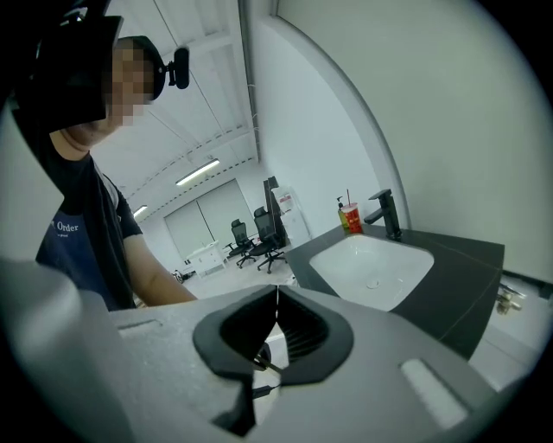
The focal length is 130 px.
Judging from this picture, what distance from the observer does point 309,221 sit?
1874 millimetres

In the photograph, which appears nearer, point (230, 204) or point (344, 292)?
point (344, 292)

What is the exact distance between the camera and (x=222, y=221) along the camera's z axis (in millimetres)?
3835

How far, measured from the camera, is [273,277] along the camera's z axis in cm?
208.8

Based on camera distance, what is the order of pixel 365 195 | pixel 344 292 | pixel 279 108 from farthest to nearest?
pixel 279 108
pixel 365 195
pixel 344 292

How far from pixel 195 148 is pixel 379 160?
3.056 meters

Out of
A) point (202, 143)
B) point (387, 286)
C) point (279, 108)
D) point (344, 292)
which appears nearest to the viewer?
point (387, 286)

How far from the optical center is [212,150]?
2.353 meters

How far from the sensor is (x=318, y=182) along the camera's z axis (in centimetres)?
109.4

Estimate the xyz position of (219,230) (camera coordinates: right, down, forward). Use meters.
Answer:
(-1.808, 0.298, 3.846)

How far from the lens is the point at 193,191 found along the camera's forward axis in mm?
3644

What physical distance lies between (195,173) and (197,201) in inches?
54.83

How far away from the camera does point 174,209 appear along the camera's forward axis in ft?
11.729

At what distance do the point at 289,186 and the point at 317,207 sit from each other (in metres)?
0.840

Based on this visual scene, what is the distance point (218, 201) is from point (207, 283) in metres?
2.364

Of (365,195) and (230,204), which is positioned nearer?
(365,195)

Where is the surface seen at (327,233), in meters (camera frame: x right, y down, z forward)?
(0.315, 0.077, 0.787)

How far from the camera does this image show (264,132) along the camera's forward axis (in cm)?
201.0

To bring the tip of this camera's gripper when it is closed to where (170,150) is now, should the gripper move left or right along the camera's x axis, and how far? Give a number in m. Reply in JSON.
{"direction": "left", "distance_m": 1.984}

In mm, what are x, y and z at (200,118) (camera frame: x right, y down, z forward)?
(-1218, -1647, 1580)

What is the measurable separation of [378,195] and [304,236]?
174.1 cm

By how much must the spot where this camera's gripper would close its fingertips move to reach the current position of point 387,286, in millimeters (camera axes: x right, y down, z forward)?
(403, 183, 246)

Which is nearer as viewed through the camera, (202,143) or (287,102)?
(287,102)

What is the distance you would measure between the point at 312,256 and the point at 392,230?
36.5 cm

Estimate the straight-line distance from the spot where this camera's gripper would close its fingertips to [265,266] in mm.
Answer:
2654

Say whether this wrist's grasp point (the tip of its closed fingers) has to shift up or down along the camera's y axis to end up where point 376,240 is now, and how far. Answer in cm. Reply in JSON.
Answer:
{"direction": "down", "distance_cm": 3.2}

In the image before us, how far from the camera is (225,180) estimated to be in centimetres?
374.1
